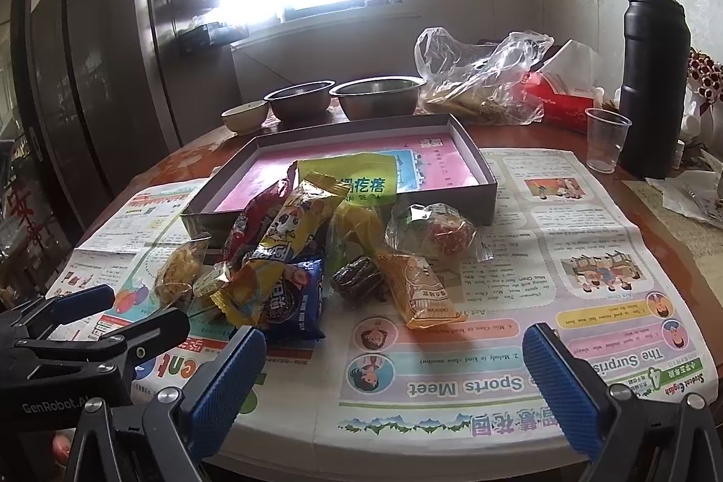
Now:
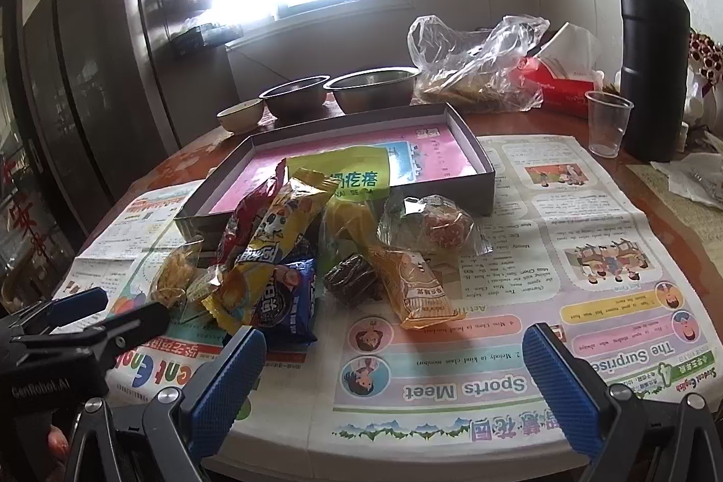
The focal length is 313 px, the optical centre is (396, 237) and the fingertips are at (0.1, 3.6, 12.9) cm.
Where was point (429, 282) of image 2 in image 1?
[434, 285]
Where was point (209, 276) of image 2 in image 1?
[216, 272]
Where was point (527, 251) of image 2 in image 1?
[525, 260]
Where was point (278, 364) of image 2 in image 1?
[285, 360]
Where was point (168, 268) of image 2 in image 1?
[174, 263]
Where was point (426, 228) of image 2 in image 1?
[430, 234]
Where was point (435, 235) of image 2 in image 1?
[439, 241]
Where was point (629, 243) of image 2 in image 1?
[623, 255]
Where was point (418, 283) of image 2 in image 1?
[423, 285]
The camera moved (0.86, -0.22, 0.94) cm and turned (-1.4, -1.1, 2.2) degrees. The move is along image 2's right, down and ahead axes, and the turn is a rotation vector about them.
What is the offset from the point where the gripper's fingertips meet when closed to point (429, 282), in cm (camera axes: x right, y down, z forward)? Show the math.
Same point in image 1: (434, 285)
Lens distortion: small
With the camera's turn undone = (434, 285) rotated by (1.4, 1.1, -2.2) degrees = (442, 276)
Shift in x = 442 - 429 = 13 px
Pixels from centre = 442 - 396 = 46 px
Depth = (focal length * move right - pixels from centre * move ahead) / shift = (313 * 0.86 - 46 * 0.94) / 13 = (269.18 - 43.24) / 13 = 225.94 / 13 = 17.4 cm
Right of the camera = (x - centre x) * depth / focal length = (429 - 396) * 17.4 / 313 = 1.8 cm
Down from the camera = (y - centre y) * depth / focal length = (282 - 237) * 17.4 / 313 = 2.5 cm
Offset = (right, down, depth) - fingertips = (1.8, 2.5, 17.4) - (0.1, 3.6, 12.9) = (1.7, -1.1, 4.5) cm
Would closing now pinch that exact spot? no
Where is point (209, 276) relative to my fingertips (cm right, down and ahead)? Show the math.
Same point in image 1: (216, 272)
Lens distortion: too large to triangulate
Depth by eye ~ 20.0 cm
Right of the camera ~ -13.8 cm
Down from the camera ~ 2.9 cm
Offset = (right, down, depth) - fingertips = (-13.8, 2.9, 20.0) - (0.1, 3.6, 12.9) = (-13.9, -0.7, 7.1) cm
Would closing now pinch that exact spot? no
